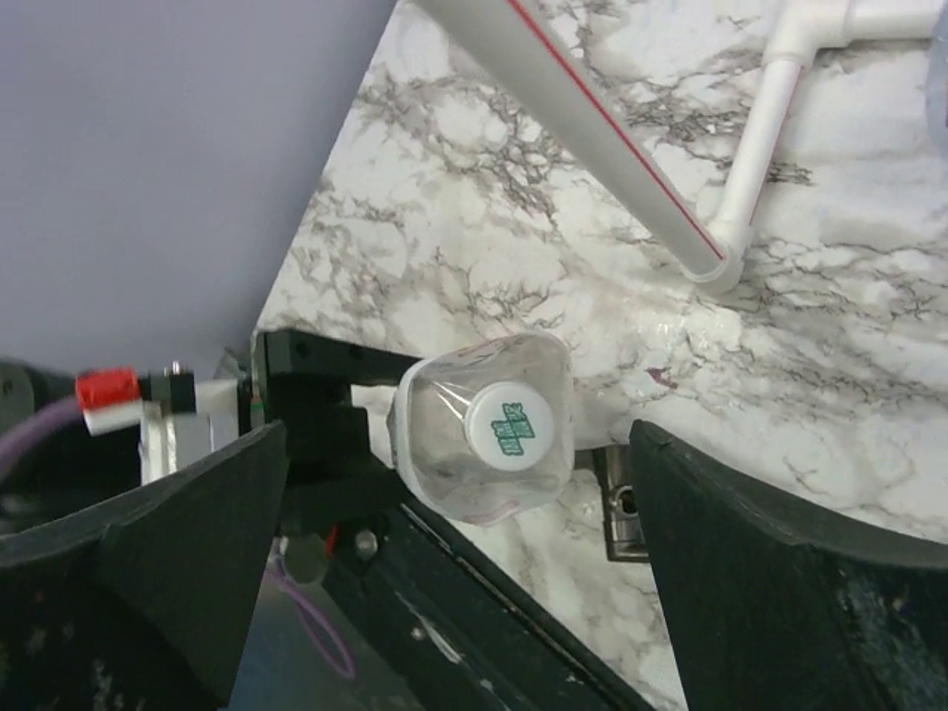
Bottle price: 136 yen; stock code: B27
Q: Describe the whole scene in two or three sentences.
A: A clear plastic bottle with a white cap stands on a white surface with a grey marble pattern, seen from above between dark gripper fingers. White pipes with a red line along them are at the upper right. Black mechanical parts and some wiring are on the left and at the bottom.
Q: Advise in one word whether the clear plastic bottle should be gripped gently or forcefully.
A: Gently
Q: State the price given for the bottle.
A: The bottle's price is 136 yen.
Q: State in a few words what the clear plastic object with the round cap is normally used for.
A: Holding drinks or other liquids
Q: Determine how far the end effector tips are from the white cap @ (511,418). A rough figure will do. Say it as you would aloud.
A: Five centimetres
